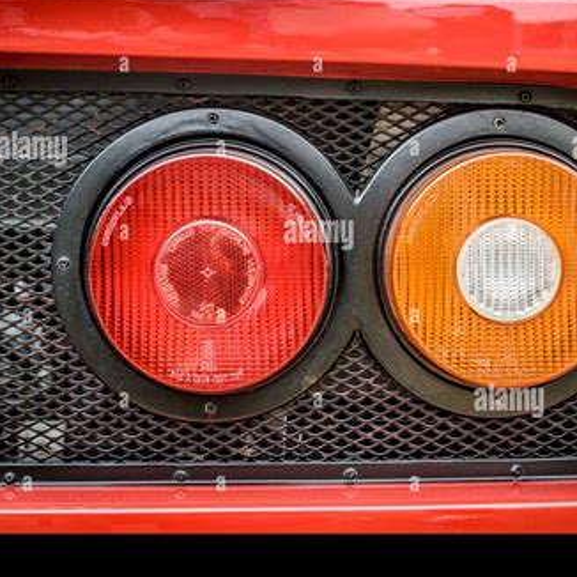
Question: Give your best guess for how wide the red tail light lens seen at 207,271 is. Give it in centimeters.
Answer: About 12.0 centimeters

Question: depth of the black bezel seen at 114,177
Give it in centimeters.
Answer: About 86.6 centimeters

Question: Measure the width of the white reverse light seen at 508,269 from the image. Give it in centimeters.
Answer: About 5.1 centimeters

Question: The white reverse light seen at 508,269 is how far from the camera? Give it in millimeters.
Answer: About 847 millimeters

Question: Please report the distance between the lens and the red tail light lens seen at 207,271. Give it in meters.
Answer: About 0.847 meters

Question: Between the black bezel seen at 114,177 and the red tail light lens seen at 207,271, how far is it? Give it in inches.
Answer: About 2.7 inches

